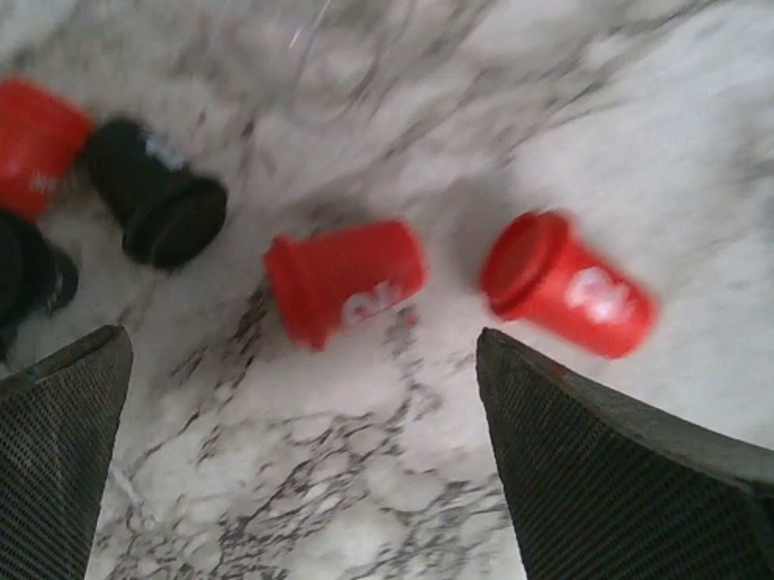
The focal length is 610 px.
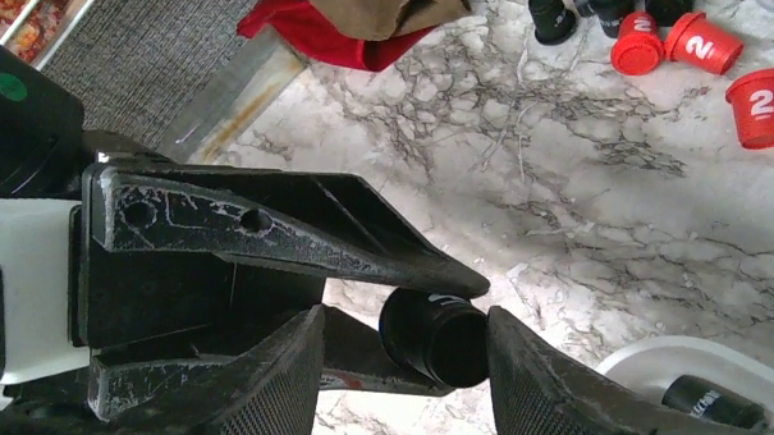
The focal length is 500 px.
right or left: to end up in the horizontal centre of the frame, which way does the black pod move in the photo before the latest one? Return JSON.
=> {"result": "right"}
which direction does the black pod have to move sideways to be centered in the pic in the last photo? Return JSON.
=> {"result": "left"}
